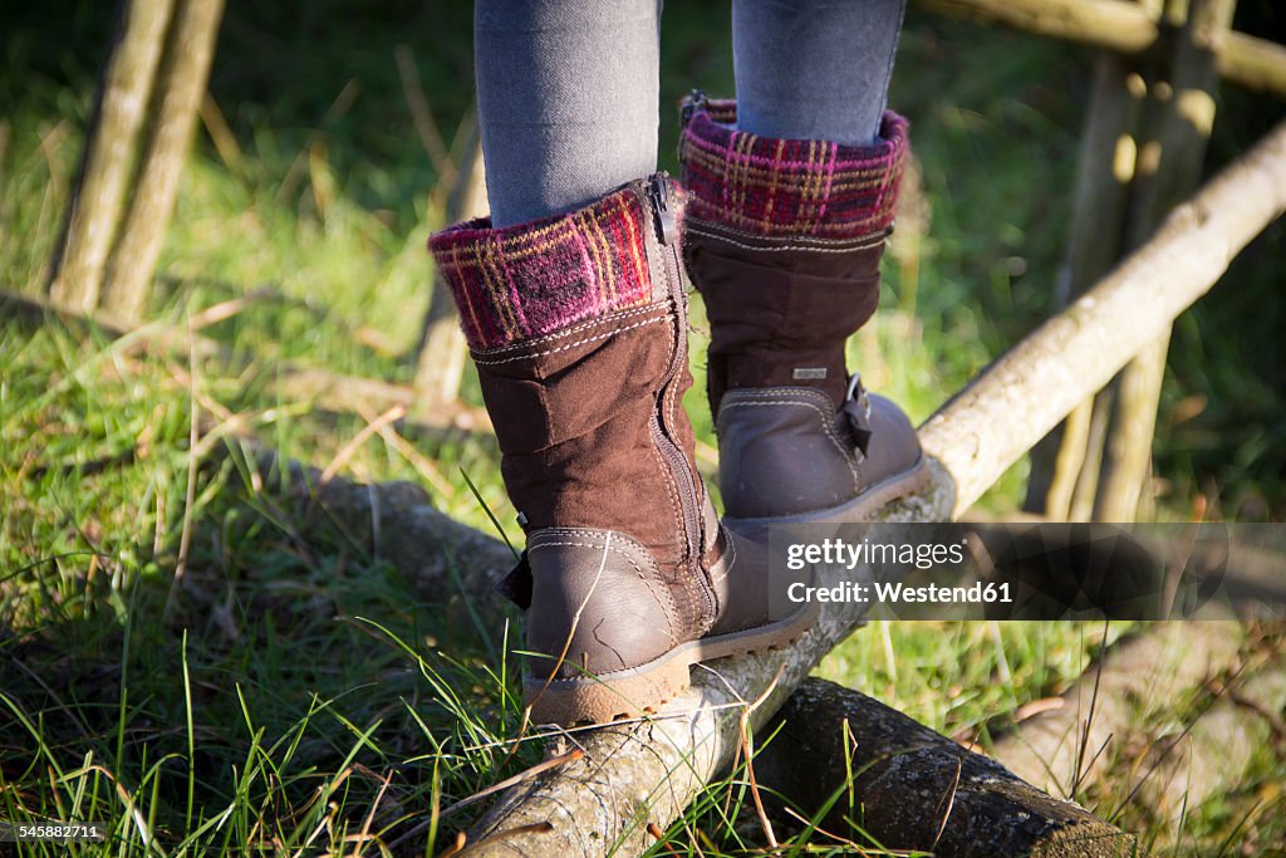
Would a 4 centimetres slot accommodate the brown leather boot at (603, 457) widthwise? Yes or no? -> no
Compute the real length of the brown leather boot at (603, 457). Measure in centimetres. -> About 24.3 centimetres.
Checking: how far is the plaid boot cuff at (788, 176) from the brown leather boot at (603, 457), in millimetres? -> They're about 193 millimetres apart.
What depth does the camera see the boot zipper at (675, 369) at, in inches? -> The depth is 30.5 inches.
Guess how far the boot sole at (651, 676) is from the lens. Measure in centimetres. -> Estimated at 76.8 centimetres.
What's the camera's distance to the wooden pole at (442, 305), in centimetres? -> I'd say 134.9 centimetres.
